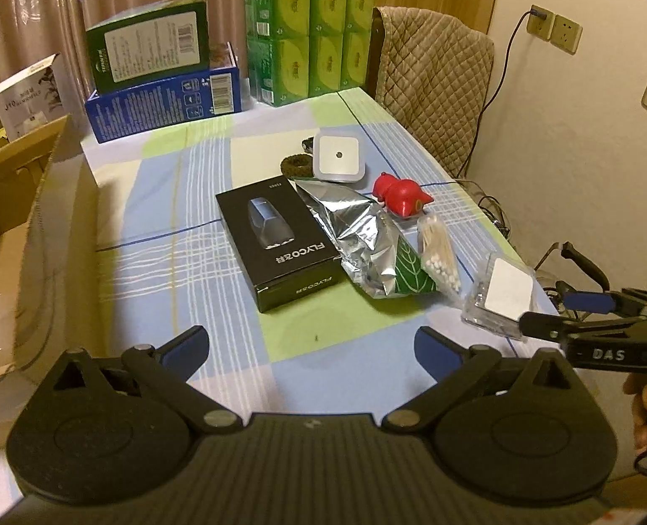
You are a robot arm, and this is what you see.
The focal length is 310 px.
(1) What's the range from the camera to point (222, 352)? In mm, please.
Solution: Approx. 247 mm
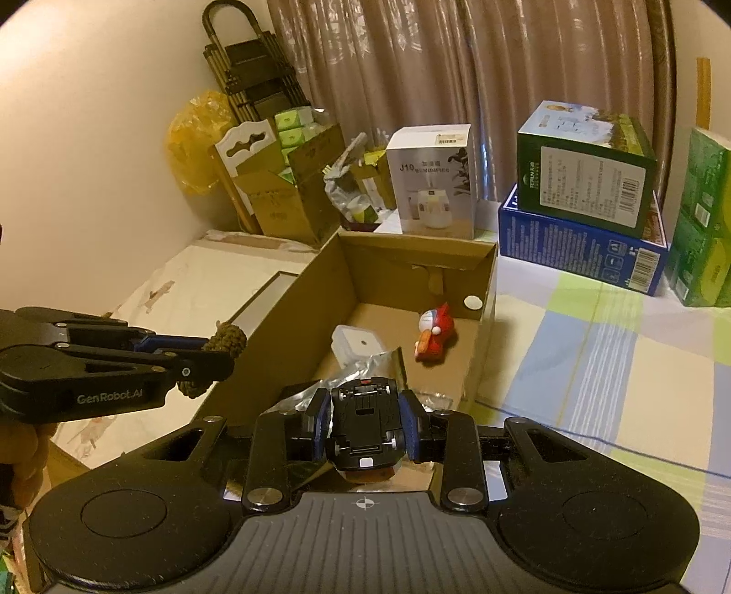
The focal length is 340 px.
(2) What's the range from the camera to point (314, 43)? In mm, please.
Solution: Approx. 1364 mm
